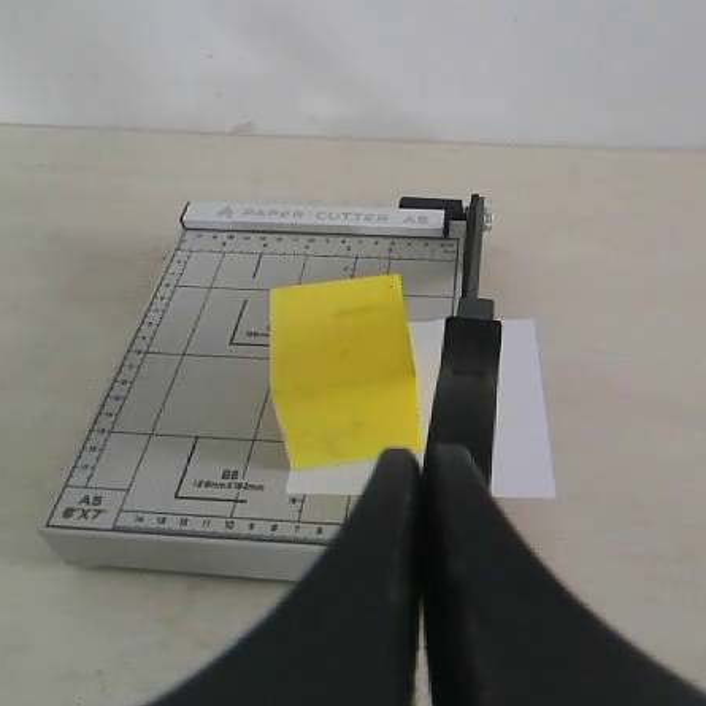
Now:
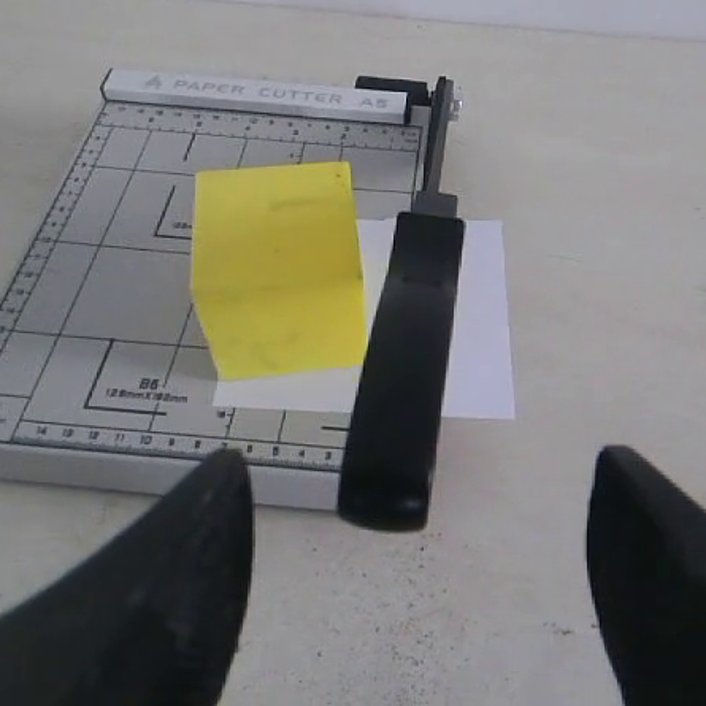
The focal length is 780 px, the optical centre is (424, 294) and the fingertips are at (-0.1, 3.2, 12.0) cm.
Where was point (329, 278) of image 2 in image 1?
[387, 374]
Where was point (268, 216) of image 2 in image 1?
[334, 323]
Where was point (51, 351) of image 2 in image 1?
[145, 448]
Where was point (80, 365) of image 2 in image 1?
[170, 460]
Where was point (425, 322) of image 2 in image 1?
[474, 410]
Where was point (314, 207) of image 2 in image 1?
[372, 313]
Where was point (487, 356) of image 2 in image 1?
[528, 442]
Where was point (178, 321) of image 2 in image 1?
[253, 418]
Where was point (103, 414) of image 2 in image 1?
[192, 503]
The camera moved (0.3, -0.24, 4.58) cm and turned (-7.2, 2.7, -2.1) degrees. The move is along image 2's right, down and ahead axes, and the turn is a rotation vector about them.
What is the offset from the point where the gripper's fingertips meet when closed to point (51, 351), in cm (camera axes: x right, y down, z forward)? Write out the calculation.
In image 1: (145, 448)
Lens distortion: small
Corrected for the turn = (145, 448) rotated by (7.2, -2.7, 2.1) degrees = (104, 339)
Disparity in x = 104 - 51 = 53 px
Pixels from centre = 104 - 424 = -320 px
Depth = (focal length · move right - pixels from centre · move ahead) / disparity = (780 · 0.3 - (-320) · 4.58) / 53 = (234 - (-1465.6)) / 53 = 1699.6 / 53 = 32.1 cm
Right of the camera ≈ -15.2 cm
Down from the camera ≈ 2.3 cm
Offset = (right, down, depth) - fingertips = (-15.2, 2.3, 32.1) - (-0.1, 3.2, 12.0) = (-15.1, -0.9, 20.1) cm
Between the fingers? no
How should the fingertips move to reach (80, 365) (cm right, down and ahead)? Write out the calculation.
In image 1: (170, 460)
Lens distortion: small
Corrected for the turn = (170, 460) rotated by (7.2, -2.7, 2.1) degrees = (129, 352)
Disparity in x = 129 - 80 = 49 px
Pixels from centre = 129 - 424 = -295 px
Depth = (focal length · move right - pixels from centre · move ahead) / disparity = (780 · 0.3 - (-295) · 4.58) / 49 = (234 - (-1351.1)) / 49 = 1585.1 / 49 = 32.3 cm
Right of the camera = (x - centre x) · depth / focal length = (80 - 424) · 32.3 / 780 = -14.2 cm
Down from the camera = (y - centre y) · depth / focal length = (365 - 294) · 32.3 / 780 = 2.9 cm
Offset = (right, down, depth) - fingertips = (-14.2, 2.9, 32.3) - (-0.1, 3.2, 12.0) = (-14.1, -0.3, 20.3) cm
Between the fingers? no
